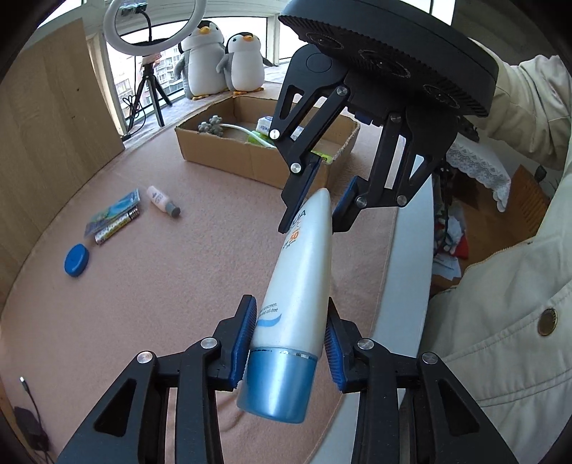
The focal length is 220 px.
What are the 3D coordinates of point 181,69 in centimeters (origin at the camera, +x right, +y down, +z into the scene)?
(-32.0, -54.0, 46.7)

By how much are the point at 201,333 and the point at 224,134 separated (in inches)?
13.66

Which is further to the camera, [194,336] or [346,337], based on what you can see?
[194,336]

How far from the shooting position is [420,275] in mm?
229

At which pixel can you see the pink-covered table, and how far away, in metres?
[150,314], 0.194 metres

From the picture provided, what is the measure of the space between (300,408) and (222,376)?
0.033 metres

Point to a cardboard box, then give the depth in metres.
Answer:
[229, 152], 0.276 metres

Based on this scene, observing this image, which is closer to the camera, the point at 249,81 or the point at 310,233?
the point at 310,233

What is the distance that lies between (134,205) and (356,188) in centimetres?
29.6

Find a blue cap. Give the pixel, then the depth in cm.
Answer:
[279,386], 7.2 cm

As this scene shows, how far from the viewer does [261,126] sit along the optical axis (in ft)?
1.008

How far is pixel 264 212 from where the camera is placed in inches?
10.71

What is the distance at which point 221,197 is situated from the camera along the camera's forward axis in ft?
0.939

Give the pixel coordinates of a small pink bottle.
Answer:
(161, 201)

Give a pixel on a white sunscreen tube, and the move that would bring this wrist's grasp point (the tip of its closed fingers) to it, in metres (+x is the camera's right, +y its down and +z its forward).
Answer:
[304,271], offset (0.010, -0.022, -0.025)

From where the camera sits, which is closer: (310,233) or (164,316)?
(310,233)

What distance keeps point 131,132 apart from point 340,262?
1.990 ft

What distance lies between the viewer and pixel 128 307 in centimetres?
19.5

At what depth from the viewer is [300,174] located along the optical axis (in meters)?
0.137

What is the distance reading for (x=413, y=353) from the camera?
179 millimetres

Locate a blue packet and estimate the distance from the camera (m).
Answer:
(114, 211), 0.258 m

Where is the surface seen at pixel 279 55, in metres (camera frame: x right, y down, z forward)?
(-0.027, -1.013, 0.869)

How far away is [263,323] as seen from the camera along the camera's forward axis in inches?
3.68
